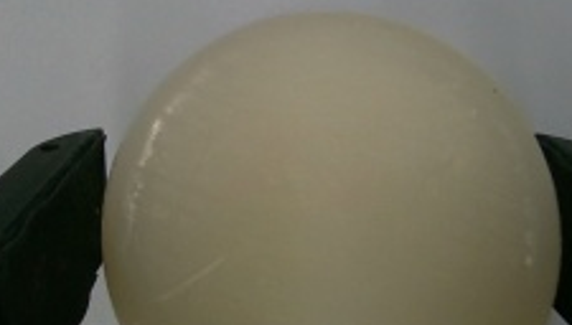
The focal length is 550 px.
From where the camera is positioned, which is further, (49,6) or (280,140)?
(49,6)

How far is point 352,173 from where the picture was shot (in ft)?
0.240

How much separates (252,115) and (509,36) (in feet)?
0.211

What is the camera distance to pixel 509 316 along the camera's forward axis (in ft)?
0.246

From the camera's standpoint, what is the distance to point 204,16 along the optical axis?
11.3 centimetres

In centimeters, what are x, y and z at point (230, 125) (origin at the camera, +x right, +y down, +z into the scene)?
(-0.8, -0.5, 7.4)

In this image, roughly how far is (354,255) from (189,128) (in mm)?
28

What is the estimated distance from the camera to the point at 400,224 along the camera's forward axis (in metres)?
0.073

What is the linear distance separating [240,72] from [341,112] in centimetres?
1.5

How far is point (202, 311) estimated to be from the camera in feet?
0.241

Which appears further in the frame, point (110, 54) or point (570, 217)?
point (110, 54)

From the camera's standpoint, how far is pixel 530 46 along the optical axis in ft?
0.364

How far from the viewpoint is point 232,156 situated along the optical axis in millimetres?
74

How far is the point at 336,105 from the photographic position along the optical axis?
74 millimetres

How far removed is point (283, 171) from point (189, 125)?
0.047ft

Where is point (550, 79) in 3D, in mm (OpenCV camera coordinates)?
(52, -16, 111)

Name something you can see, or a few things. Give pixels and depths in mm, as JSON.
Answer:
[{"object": "cream soap", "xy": [331, 222], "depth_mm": 73}]
